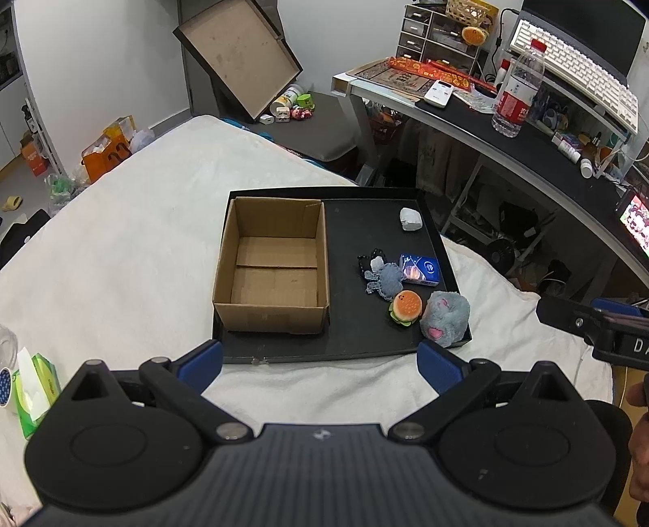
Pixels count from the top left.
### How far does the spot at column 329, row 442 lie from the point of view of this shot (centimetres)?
5.6

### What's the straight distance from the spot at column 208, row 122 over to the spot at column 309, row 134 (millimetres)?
319

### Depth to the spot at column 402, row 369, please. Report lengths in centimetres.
44.5

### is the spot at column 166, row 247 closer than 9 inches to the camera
no

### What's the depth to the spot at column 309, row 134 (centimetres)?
85.7

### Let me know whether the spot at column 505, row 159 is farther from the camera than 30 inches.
no

